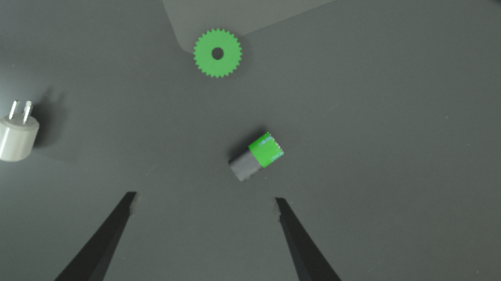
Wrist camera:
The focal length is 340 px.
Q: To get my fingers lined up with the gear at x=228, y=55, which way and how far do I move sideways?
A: 1.8 cm to the right
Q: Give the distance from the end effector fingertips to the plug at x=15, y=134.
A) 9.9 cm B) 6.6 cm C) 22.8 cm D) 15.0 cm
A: C
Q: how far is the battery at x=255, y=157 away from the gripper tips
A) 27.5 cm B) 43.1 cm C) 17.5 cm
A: C
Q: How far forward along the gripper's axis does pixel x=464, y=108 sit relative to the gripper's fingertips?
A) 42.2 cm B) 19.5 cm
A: B
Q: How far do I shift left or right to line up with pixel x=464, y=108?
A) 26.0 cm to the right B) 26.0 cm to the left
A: A
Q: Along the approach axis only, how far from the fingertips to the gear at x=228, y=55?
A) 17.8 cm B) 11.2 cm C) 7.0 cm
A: A
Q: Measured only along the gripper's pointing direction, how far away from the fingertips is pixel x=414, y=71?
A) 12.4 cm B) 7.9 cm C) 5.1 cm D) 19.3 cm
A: D
